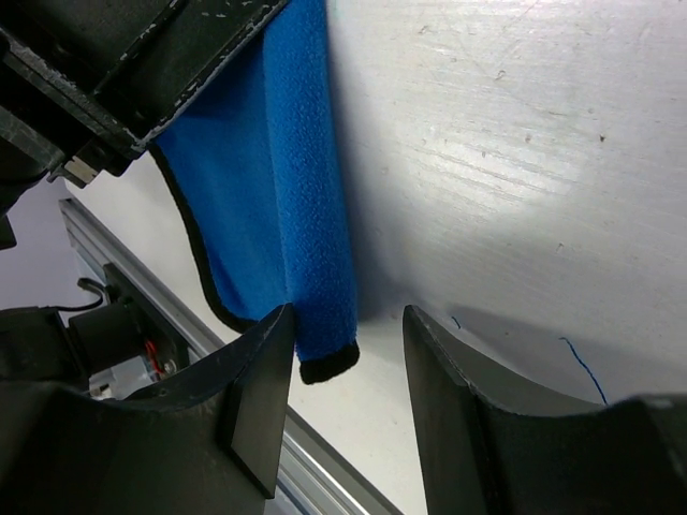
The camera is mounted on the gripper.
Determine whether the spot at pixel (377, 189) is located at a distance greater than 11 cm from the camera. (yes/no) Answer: Yes.
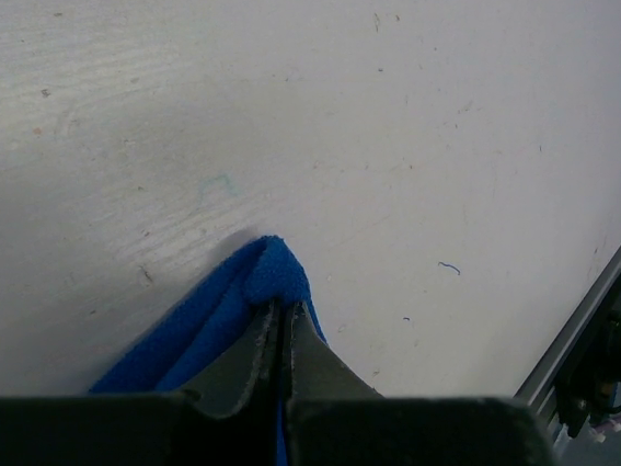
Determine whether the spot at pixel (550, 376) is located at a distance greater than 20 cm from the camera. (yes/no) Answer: Yes.
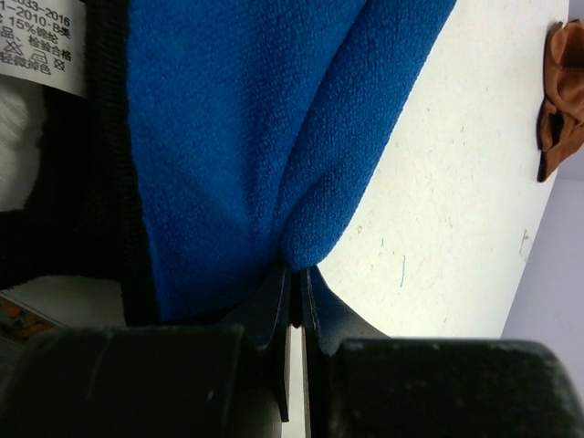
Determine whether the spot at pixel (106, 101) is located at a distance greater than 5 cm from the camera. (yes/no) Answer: Yes.
